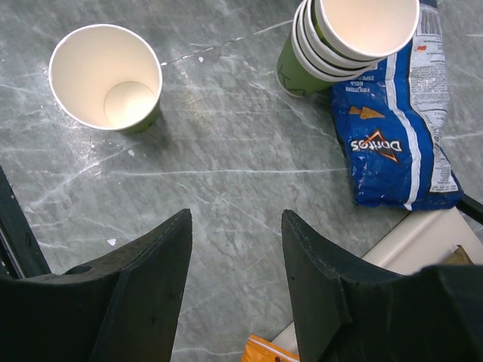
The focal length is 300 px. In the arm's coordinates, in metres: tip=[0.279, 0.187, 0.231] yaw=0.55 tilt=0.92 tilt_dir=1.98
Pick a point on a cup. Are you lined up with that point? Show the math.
Cup: pixel (364, 29)
Spot straight below the gripper: (211, 199)
Gap right in the image ≈ 0.110 m
Gap up in the image ≈ 0.139 m
Image right, in the arm's axes = (cos(yaw), sin(yaw)) = (cos(0.55), sin(0.55)) = (0.853, 0.523)
Image up, in the arm's axes = (-sin(yaw), cos(yaw)) = (-0.523, 0.853)
Move = gap right × image right + gap up × image up = 0.110 × (0.853, 0.523) + 0.139 × (-0.523, 0.853) = (0.021, 0.176) m
Goal = tip + move = (0.279, 0.187) + (0.021, 0.176) = (0.300, 0.363) m
Length of the move = √(0.021² + 0.176²) = 0.177 m
Lined up (within 0.02 m)? 0.177 ≥ 0.02, so no
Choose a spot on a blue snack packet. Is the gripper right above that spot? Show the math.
Blue snack packet: pixel (389, 112)
Spot straight below the gripper: (211, 199)
Gap right in the image ≈ 0.220 m
Gap up in the image ≈ 0.109 m
Image right, in the arm's axes = (cos(yaw), sin(yaw)) = (cos(0.55), sin(0.55)) = (0.853, 0.523)
Image up, in the arm's axes = (-sin(yaw), cos(yaw)) = (-0.523, 0.853)
Move = gap right × image right + gap up × image up = 0.220 × (0.853, 0.523) + 0.109 × (-0.523, 0.853) = (0.131, 0.208) m
Goal = tip + move = (0.279, 0.187) + (0.131, 0.208) = (0.410, 0.395) m
Length of the move = √(0.131² + 0.208²) = 0.246 m
Lined up (within 0.02 m)? 0.246 ≥ 0.02, so no
